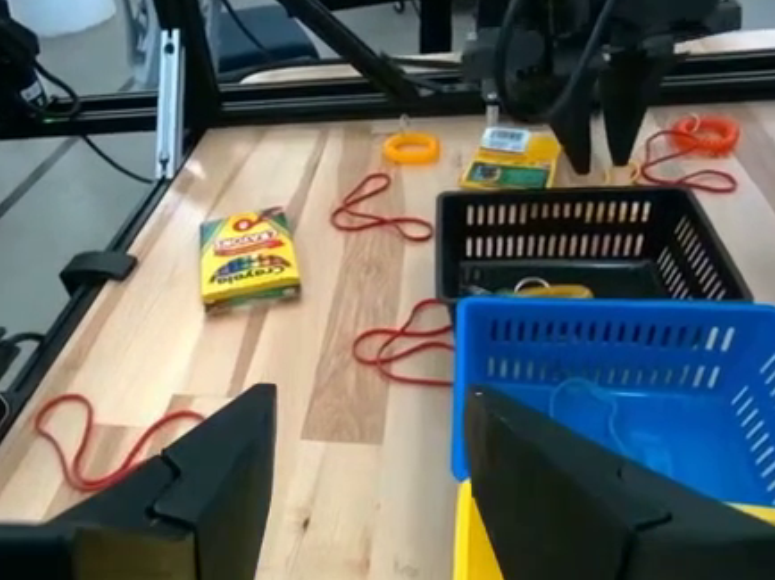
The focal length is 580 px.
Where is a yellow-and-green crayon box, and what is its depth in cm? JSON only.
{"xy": [249, 263], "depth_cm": 43.7}
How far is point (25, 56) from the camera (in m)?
0.656
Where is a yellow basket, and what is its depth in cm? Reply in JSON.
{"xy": [483, 571], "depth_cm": 22.4}
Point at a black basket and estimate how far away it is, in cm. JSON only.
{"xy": [625, 241], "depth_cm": 38.3}
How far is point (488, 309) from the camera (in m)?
0.305
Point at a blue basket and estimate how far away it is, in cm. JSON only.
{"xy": [684, 379], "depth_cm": 30.5}
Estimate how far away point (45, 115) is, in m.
0.692
